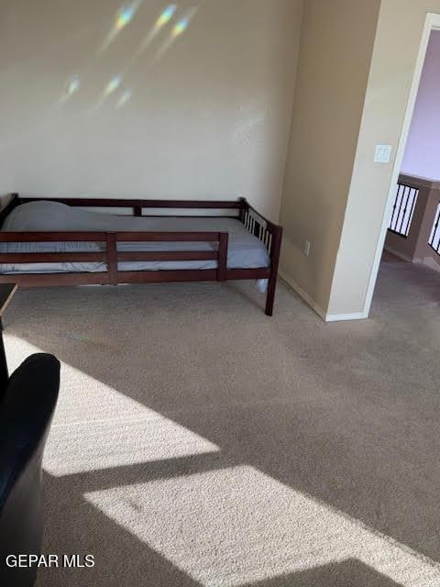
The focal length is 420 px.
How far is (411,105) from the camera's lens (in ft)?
8.70

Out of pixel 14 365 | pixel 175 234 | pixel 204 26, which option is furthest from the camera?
pixel 204 26

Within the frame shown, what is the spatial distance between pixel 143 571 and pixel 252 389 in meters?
1.09

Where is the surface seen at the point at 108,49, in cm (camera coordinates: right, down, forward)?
(-86, -188, 325)

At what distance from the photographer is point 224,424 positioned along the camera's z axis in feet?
6.63

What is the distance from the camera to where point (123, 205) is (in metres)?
3.65

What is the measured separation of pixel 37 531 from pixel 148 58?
332 cm

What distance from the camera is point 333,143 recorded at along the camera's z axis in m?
3.00

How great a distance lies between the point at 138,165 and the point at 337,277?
1.92 meters

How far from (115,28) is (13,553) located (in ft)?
11.4

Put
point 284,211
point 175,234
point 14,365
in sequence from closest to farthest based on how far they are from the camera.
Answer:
1. point 14,365
2. point 175,234
3. point 284,211

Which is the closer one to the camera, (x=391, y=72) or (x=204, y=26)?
(x=391, y=72)

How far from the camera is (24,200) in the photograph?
3.49 metres

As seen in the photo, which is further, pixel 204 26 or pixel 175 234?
pixel 204 26

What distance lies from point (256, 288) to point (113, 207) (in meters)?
1.43

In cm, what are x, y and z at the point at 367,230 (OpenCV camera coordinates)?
(102, -44, 293)

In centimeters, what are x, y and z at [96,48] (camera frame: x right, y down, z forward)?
(-94, -188, 323)

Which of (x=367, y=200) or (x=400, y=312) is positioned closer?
(x=367, y=200)

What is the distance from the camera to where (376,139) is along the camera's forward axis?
2.69m

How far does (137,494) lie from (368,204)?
227cm

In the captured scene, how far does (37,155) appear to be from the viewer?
344cm

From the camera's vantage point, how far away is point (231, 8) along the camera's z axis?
332cm

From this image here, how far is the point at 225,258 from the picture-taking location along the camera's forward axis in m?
2.94
